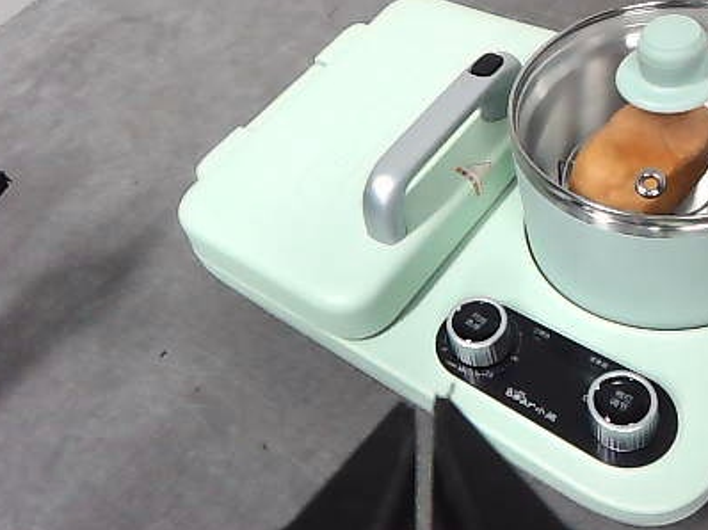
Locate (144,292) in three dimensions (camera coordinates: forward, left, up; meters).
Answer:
(0.599, 0.151, -0.020)

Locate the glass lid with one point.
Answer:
(671, 105)

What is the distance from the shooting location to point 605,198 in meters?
0.380

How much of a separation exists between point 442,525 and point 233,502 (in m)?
0.393

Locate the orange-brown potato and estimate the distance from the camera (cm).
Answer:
(646,159), 37.7 cm

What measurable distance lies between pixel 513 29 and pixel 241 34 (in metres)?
0.322

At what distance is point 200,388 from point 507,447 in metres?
0.221

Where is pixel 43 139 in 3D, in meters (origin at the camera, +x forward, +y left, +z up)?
(0.741, 0.276, 0.113)

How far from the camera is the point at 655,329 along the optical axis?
41.4 centimetres

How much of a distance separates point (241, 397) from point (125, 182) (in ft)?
0.812

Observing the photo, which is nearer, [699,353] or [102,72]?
[699,353]

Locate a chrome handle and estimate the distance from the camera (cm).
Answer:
(433, 143), 44.3 cm

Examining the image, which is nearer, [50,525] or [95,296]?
[50,525]

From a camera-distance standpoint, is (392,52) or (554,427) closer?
(554,427)

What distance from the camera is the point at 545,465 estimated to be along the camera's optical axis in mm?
391

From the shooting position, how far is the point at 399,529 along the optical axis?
0.100 metres

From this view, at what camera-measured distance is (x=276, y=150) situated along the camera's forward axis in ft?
1.717

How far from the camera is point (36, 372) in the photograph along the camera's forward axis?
0.579 metres

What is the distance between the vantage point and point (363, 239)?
0.459 meters

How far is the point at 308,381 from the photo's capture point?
517 mm
